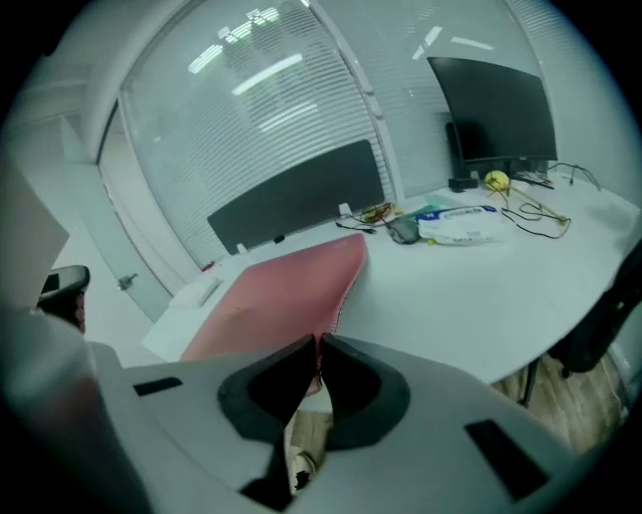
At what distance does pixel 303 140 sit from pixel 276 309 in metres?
0.574

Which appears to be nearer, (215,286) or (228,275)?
(215,286)

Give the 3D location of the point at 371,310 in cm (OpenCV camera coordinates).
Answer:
(7.3, 7.4, 20.4)

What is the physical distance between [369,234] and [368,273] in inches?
6.46

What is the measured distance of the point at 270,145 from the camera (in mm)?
492

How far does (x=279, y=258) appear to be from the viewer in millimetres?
479

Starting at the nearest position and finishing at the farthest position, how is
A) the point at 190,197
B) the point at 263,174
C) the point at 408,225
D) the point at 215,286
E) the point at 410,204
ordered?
the point at 408,225
the point at 410,204
the point at 215,286
the point at 263,174
the point at 190,197

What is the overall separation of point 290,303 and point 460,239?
32.9 centimetres

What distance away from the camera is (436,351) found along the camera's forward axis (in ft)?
0.409

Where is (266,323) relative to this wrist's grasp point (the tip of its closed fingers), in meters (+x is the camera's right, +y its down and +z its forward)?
(-0.088, 0.061, 0.139)

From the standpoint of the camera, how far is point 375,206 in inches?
21.01

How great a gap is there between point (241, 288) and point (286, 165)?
1.577ft

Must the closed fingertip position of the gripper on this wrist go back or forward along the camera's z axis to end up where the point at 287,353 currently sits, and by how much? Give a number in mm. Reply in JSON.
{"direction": "back", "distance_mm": 27}

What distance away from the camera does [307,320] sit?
22.1cm

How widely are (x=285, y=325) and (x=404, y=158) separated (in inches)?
25.56

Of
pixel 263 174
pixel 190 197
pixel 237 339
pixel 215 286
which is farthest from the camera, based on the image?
pixel 190 197

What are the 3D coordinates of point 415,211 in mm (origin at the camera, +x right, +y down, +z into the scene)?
(243, -122, 340)

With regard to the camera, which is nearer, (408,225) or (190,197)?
(408,225)

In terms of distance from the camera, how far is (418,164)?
461 millimetres

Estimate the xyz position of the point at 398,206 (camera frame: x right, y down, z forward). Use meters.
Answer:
(0.241, -0.162, 0.423)

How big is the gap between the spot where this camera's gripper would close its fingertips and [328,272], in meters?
0.202

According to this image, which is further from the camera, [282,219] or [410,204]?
[282,219]

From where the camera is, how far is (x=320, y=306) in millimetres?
236

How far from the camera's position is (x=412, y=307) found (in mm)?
181

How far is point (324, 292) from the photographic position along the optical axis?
260mm

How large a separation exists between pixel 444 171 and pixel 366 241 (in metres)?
0.493

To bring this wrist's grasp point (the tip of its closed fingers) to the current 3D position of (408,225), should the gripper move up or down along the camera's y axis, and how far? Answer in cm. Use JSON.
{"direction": "up", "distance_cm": 12.6}
